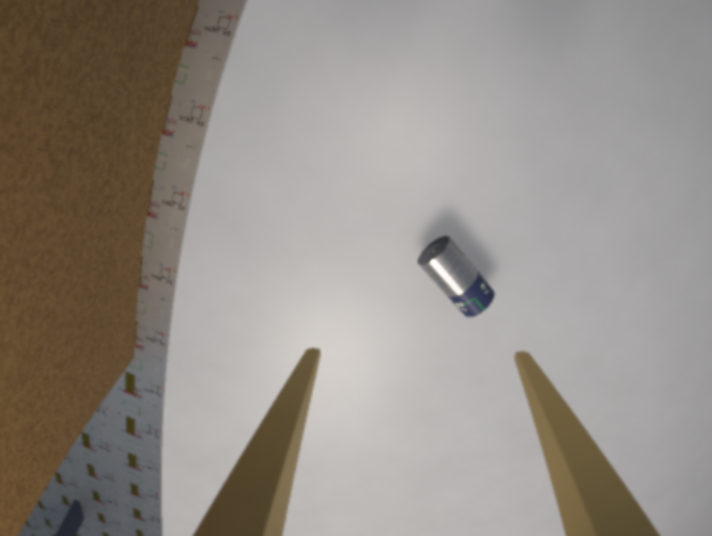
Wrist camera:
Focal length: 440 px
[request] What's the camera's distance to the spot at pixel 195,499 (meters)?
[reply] The depth is 0.413 meters.
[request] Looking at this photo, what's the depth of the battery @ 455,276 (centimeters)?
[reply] The battery @ 455,276 sits about 26.1 centimeters away.
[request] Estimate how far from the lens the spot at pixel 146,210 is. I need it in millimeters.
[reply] I'd say 941 millimeters.
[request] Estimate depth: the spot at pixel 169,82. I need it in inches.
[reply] Roughly 31.7 inches.
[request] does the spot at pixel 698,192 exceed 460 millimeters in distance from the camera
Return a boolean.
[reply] False
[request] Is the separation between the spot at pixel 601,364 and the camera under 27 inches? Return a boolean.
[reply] True
